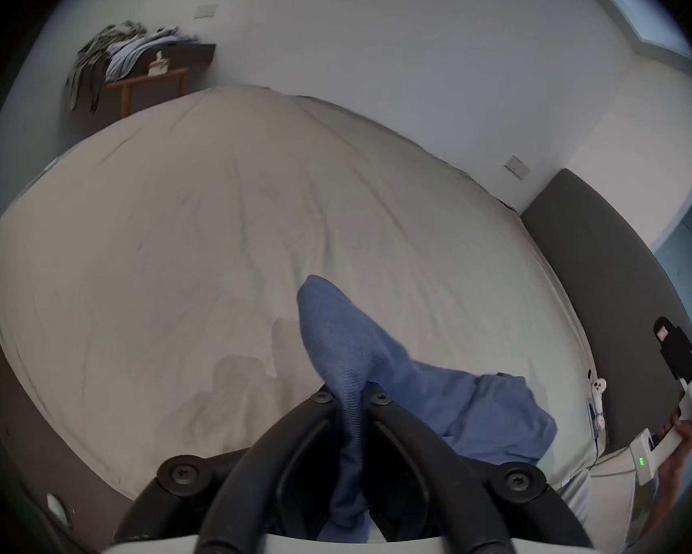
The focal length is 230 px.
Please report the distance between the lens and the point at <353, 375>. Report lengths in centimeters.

10.3 centimeters

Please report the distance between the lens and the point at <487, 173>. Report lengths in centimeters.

114.9 centimeters

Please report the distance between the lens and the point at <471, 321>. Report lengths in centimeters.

38.4 centimeters

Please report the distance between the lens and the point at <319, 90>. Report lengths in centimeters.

99.0 centimeters

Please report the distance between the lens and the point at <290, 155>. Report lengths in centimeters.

50.9 centimeters

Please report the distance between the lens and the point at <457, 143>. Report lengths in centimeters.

107.2 centimeters

